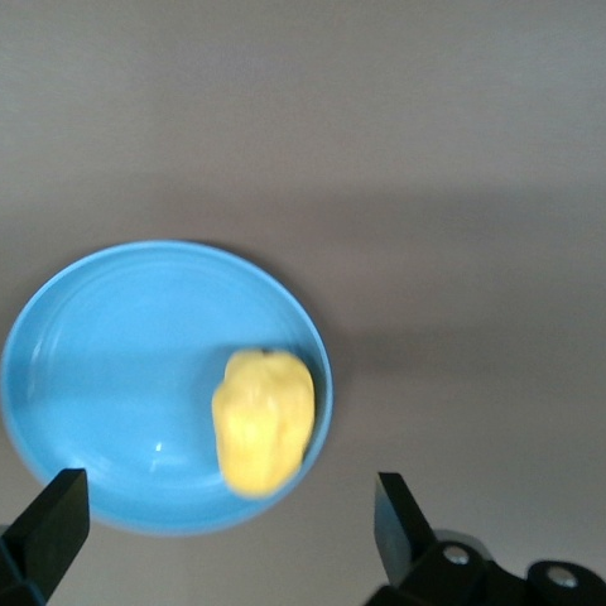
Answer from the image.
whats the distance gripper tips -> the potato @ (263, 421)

11.2 cm

